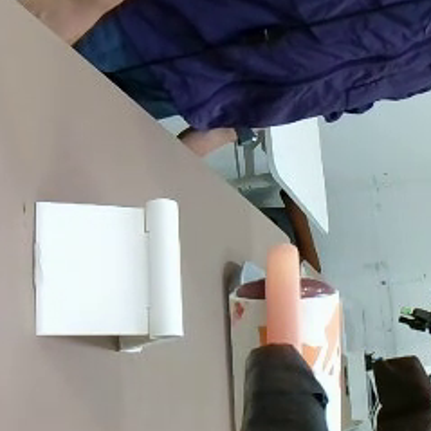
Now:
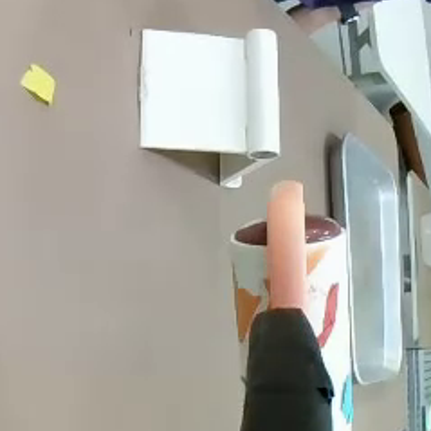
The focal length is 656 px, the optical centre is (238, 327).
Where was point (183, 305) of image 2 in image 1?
out of view
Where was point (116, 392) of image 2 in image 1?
out of view
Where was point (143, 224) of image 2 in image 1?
[43, 417]
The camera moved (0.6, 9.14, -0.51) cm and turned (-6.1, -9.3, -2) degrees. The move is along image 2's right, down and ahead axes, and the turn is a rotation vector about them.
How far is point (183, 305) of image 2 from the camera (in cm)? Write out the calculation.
In image 1: out of view, so can't triangulate
Depth by eye: about 54.7 cm
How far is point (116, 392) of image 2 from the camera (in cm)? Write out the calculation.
In image 1: out of view, so can't triangulate
Depth by eye: about 46.2 cm
